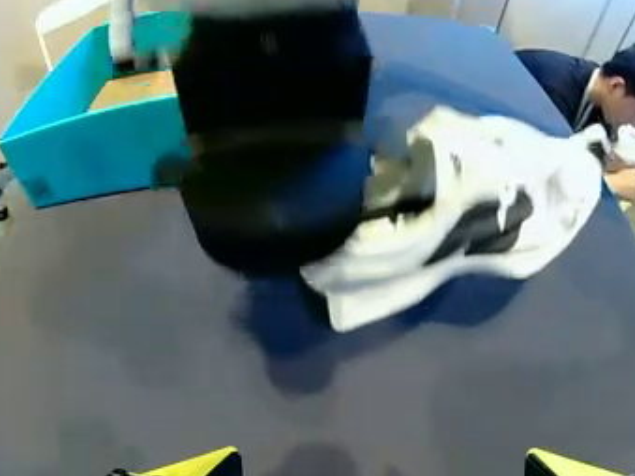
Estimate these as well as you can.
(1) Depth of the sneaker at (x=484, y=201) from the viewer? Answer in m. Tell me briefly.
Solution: From the viewpoint of this photo, the sneaker at (x=484, y=201) is 0.235 m away.
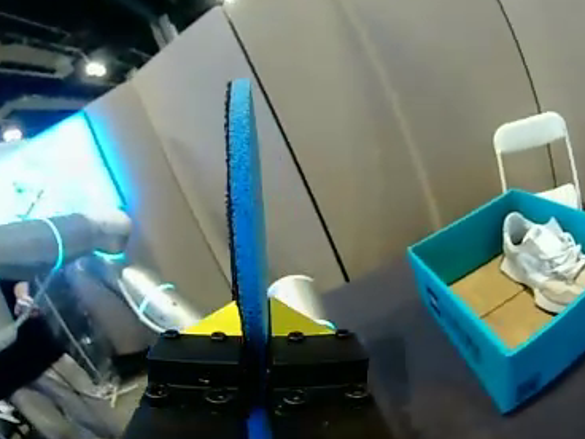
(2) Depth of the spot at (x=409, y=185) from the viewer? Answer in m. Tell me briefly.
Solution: From the viewpoint of this photo, the spot at (x=409, y=185) is 1.780 m away.
